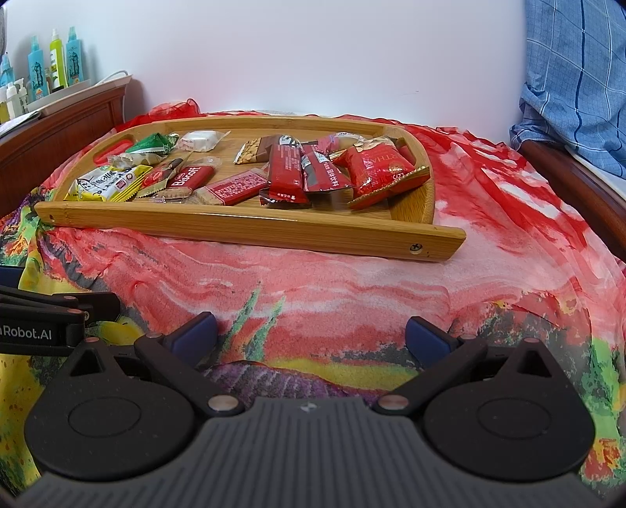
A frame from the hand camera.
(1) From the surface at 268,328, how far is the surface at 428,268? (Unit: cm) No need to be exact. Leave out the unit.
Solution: 11
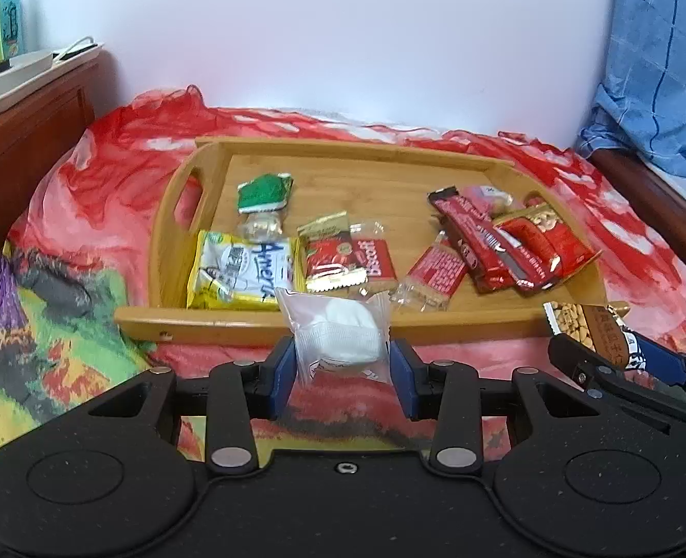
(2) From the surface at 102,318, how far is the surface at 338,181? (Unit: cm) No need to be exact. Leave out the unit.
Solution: 25
